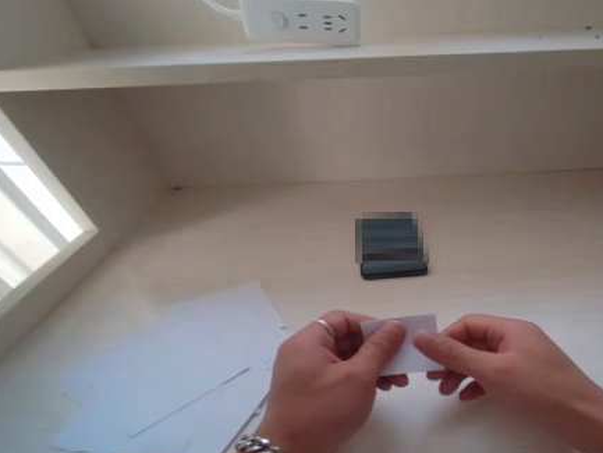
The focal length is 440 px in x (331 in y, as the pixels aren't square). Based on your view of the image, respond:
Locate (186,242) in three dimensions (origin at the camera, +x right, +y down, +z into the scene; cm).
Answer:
(-13.0, 3.3, 59.2)

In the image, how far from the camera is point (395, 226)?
21.24 inches

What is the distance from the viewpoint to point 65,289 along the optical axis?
50.7 centimetres

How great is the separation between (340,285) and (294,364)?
20.8cm

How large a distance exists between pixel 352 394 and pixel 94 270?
416 mm

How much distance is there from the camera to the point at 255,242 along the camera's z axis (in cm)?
56.3

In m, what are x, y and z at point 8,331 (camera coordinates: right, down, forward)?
(-0.242, 0.127, 0.438)

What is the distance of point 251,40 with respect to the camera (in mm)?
518

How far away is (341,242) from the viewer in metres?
0.53

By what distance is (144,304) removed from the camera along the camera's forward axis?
472mm

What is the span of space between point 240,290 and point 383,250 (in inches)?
6.42

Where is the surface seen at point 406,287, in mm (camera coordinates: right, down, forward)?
(107, 83, 430)

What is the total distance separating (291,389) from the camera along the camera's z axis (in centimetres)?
23.9

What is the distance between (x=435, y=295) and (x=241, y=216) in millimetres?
328

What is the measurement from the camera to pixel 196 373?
365mm

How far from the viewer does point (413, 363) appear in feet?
0.87
